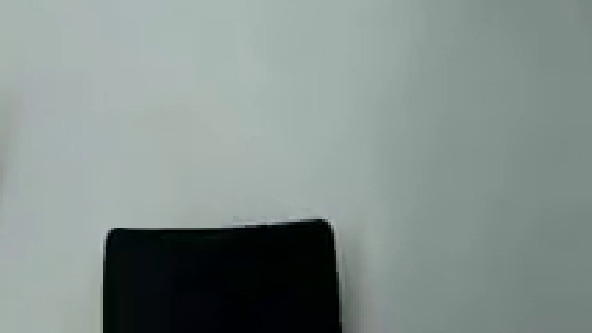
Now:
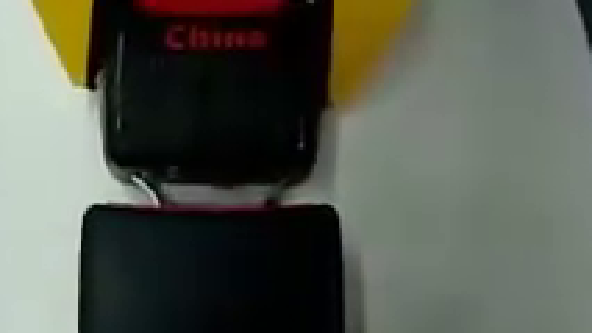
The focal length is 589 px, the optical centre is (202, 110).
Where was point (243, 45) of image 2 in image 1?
moved
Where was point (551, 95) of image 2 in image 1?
out of view
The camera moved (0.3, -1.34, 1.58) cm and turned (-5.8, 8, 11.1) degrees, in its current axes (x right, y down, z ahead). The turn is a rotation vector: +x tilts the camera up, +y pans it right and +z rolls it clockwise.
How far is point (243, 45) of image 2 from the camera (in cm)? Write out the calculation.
In image 1: it moved, so can't triangulate
Depth by eye ≈ 12.9 cm
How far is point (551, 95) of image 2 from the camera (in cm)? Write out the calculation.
In image 1: out of view, so can't triangulate
Depth by eye ≈ 14.7 cm
